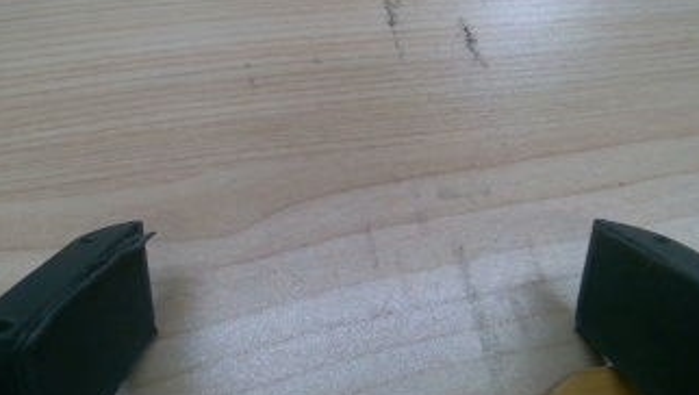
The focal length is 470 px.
Which is nearer to us in this shot, the spot at x=550, y=66 or the spot at x=46, y=248?
(A) the spot at x=550, y=66
(B) the spot at x=46, y=248
(B) the spot at x=46, y=248
Which is nearer to us in this shot, the spot at x=385, y=309 or the spot at x=380, y=148?
(A) the spot at x=380, y=148
(B) the spot at x=385, y=309
(B) the spot at x=385, y=309
How far does the spot at x=137, y=157 lie from the point of view of this shot?
(A) 23.0cm
(B) 2.9cm
(C) 11.5cm
(D) 5.7cm
(C) 11.5cm
Let me know the depth of the spot at x=602, y=207.
(A) 17.0cm
(B) 11.5cm
(B) 11.5cm
dist the spot at x=46, y=248 to the spot at x=602, y=207?
(A) 23.5cm
(B) 12.9cm
(B) 12.9cm
Let me know the depth of the spot at x=498, y=231.
(A) 23.8cm
(B) 11.1cm
(B) 11.1cm
In the actual world, the spot at x=498, y=231 is how far from the spot at x=380, y=148?
(A) 1.9cm
(B) 3.4cm
(B) 3.4cm
